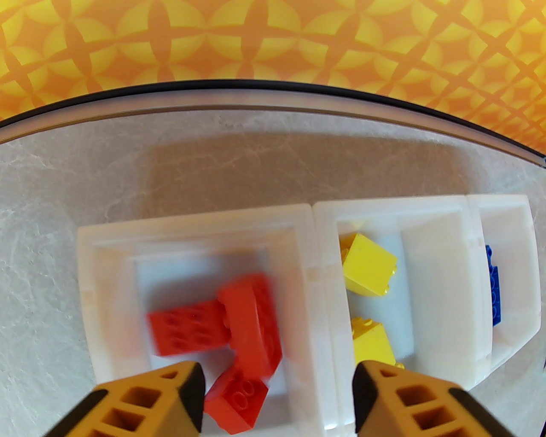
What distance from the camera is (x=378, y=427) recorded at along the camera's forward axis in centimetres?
6.2

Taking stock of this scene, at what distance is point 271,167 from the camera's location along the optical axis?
22.9cm

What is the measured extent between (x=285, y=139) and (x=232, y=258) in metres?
0.109

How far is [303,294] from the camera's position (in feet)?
0.448

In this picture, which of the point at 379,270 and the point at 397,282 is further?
the point at 397,282

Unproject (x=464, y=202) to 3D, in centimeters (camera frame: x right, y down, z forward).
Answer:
(13.5, -1.9, 16.5)

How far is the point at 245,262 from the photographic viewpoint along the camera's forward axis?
207mm

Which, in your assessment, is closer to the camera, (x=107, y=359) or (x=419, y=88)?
(x=107, y=359)

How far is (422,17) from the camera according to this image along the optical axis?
6.25 inches

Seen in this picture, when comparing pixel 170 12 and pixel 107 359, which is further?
pixel 170 12

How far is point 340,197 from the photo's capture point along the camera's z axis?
0.770ft

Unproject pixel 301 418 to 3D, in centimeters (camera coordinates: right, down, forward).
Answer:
(2.0, 12.5, 15.7)

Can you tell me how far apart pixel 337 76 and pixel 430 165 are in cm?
13.4

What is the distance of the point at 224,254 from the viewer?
20.4cm

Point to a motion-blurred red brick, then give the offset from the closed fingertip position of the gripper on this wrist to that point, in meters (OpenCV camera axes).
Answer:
[251,325], offset (-0.007, 0.011, 0.072)

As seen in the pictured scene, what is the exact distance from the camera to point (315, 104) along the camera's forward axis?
0.872 ft

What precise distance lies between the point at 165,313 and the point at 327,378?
11.0cm

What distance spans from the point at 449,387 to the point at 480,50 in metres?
0.299
